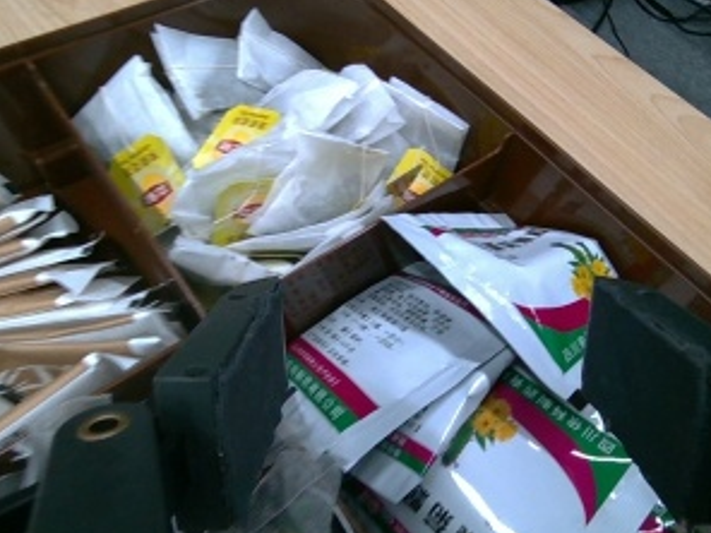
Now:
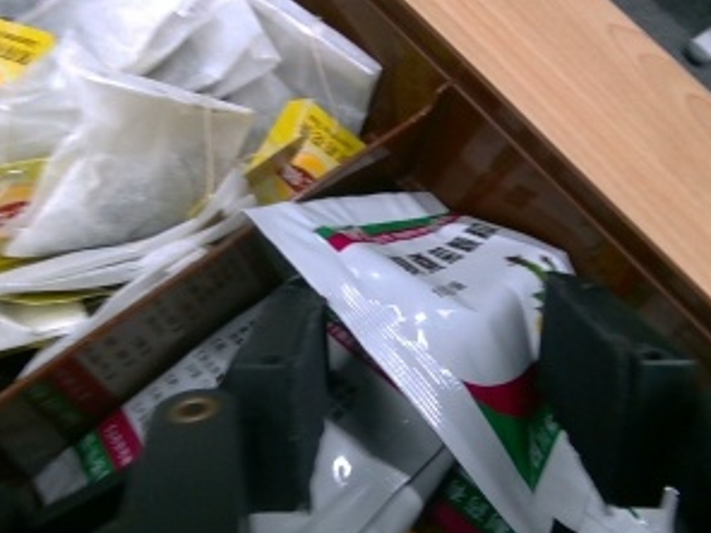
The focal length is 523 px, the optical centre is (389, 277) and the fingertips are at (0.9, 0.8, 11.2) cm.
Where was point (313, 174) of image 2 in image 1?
[421, 194]
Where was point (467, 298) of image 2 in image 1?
[520, 262]
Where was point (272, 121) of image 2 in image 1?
[397, 161]
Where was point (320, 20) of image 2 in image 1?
[430, 98]
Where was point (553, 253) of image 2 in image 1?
[587, 240]
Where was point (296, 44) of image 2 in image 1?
[414, 113]
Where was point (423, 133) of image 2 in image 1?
[497, 167]
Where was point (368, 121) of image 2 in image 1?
[460, 163]
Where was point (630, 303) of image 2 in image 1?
[653, 282]
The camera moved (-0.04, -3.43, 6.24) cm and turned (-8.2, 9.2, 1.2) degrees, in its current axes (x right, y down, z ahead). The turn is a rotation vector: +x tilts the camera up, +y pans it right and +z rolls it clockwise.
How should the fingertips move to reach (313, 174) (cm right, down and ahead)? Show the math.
Same point in image 1: (421, 194)
Lens distortion: small
With the camera's turn undone = (421, 194) rotated by (8.2, -9.2, -1.2) degrees = (334, 115)
Disparity in y = 115 - 174 = -59 px
Pixels from centre = 115 - 277 = -162 px
Depth = (focal length * move down - pixels from centre * move ahead) / disparity = (523 * (-3.43) - (-162) * 6.24) / (-59) = (-1793.89 - (-1010.88)) / (-59) = -783.01 / (-59) = 13.3 cm
Right of the camera = (x - centre x) * depth / focal length = (313 - 389) * 13.3 / 523 = -1.9 cm
Down from the camera = (y - centre y) * depth / focal length = (174 - 277) * 13.3 / 523 = -2.6 cm
Offset = (right, down, depth) - fingertips = (-1.9, -2.6, 13.3) - (0.9, 0.8, 11.2) = (-2.8, -3.4, 2.1) cm
Between the fingers? no
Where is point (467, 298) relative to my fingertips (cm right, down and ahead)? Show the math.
Same point in image 1: (520, 262)
Lens distortion: small
With the camera's turn undone = (520, 262) rotated by (8.2, -9.2, -1.2) degrees = (433, 186)
Disparity in y = 186 - 298 = -112 px
Pixels from centre = 186 - 277 = -91 px
Depth = (focal length * move down - pixels from centre * move ahead) / disparity = (523 * (-3.43) - (-91) * 6.24) / (-112) = (-1793.89 - (-567.84)) / (-112) = -1226.05 / (-112) = 10.9 cm
Right of the camera = (x - centre x) * depth / focal length = (467 - 389) * 10.9 / 523 = 1.6 cm
Down from the camera = (y - centre y) * depth / focal length = (298 - 277) * 10.9 / 523 = 0.4 cm
Offset = (right, down, depth) - fingertips = (1.6, 0.4, 10.9) - (0.9, 0.8, 11.2) = (0.7, -0.4, -0.3) cm
Between the fingers? yes
